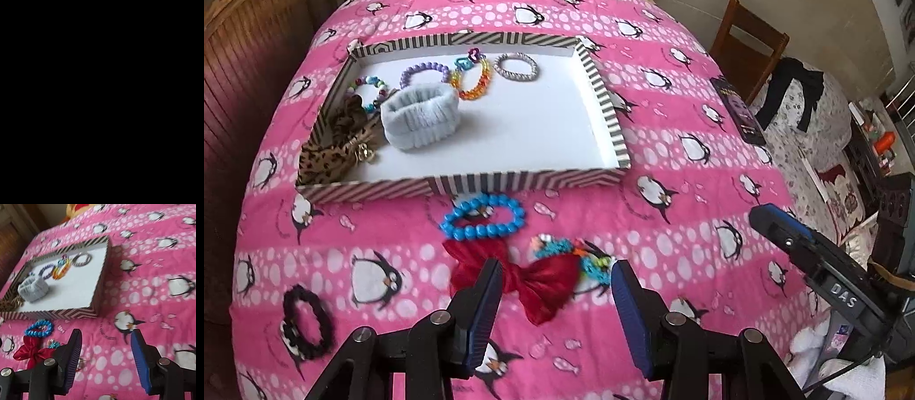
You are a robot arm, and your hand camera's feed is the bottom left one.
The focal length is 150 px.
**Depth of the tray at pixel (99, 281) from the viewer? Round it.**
0.27 m

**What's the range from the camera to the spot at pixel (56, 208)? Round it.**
0.81 m

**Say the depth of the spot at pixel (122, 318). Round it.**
0.25 m

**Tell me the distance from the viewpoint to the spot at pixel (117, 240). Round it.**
0.40 m

